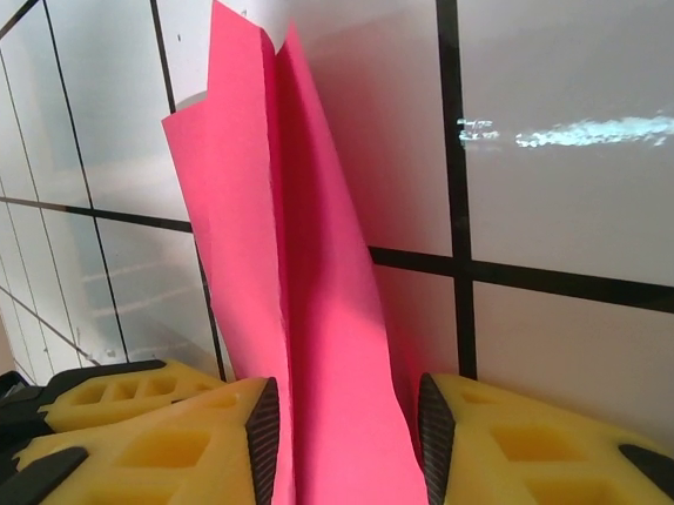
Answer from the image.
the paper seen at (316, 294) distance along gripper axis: 0.021 meters
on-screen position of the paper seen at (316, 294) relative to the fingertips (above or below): above
